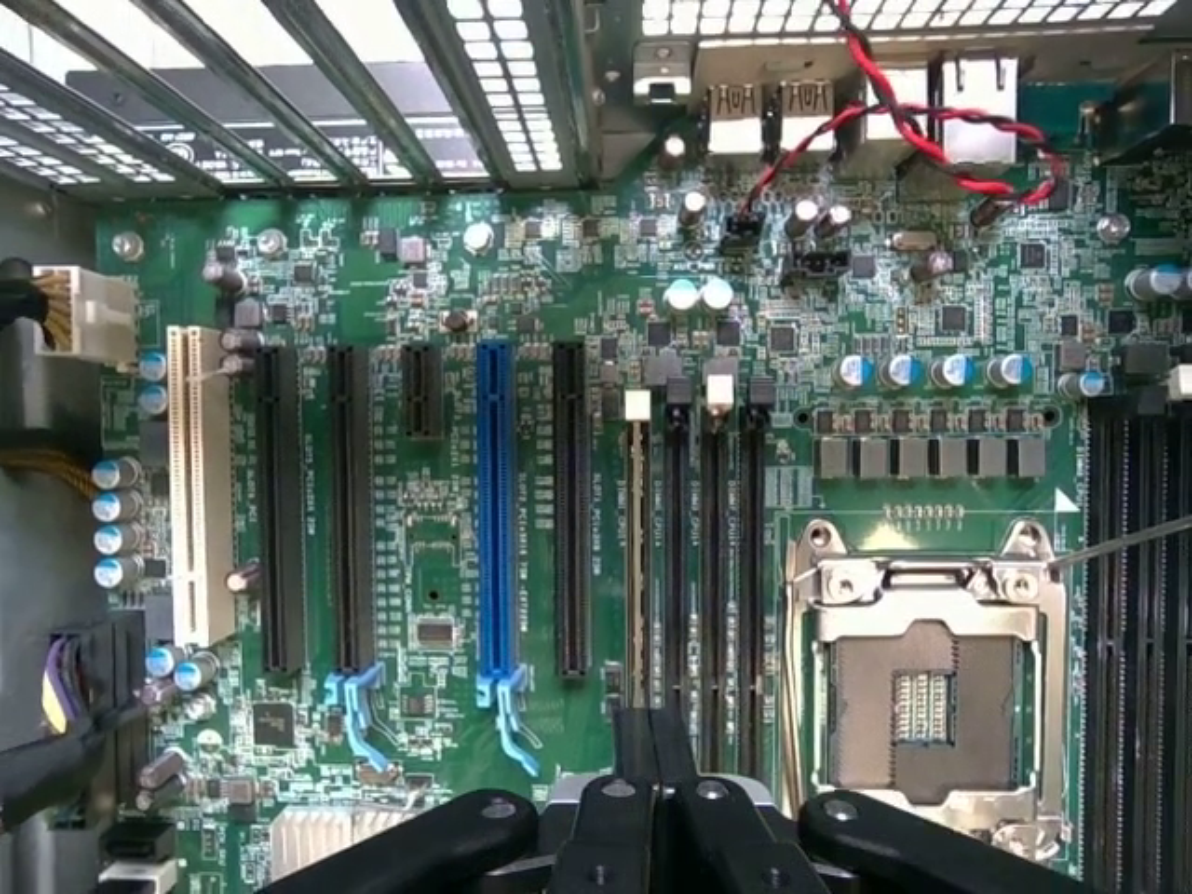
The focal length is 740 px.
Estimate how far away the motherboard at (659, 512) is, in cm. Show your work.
Actual span ≈ 27.2 cm
Opposite edges: (105, 524), (1089, 503)
Span in the image = √((1089 − 105)² + (524 − 503)²) = 984 px
Depth = focal length × actual span ÷ span in the image = 740 × 27.2 ÷ 984 = 20.5 cm
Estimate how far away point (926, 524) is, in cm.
20.0
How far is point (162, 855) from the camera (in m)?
0.209
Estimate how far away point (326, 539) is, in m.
0.207
